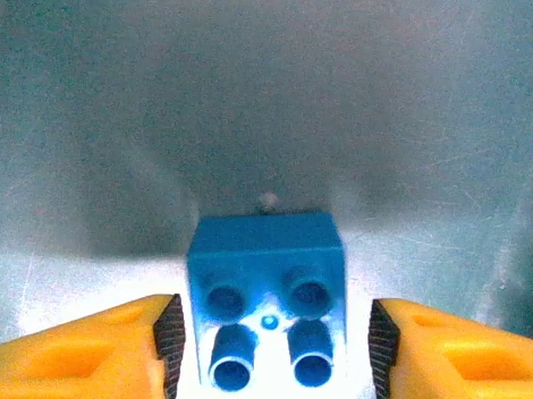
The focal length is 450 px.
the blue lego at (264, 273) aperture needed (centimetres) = 3.0
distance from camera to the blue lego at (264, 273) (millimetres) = 87
